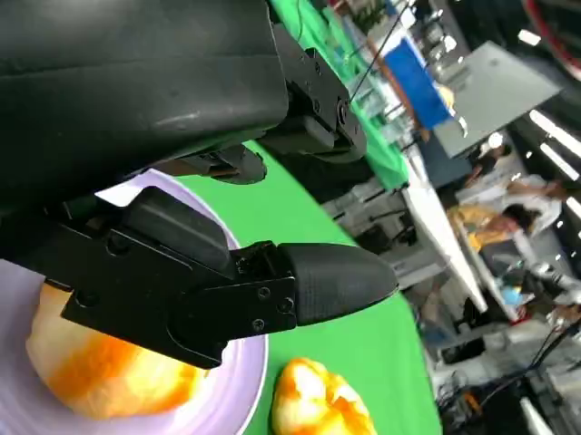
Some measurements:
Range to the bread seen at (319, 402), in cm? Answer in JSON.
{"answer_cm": 27.3}
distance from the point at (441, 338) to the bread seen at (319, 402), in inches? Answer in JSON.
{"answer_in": 115.7}
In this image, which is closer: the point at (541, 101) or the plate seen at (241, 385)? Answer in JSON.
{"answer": "plate seen at (241, 385)"}
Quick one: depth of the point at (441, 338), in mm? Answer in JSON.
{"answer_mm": 2849}
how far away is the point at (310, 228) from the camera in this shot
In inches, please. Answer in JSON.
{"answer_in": 20.1}
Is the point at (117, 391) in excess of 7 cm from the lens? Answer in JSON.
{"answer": true}
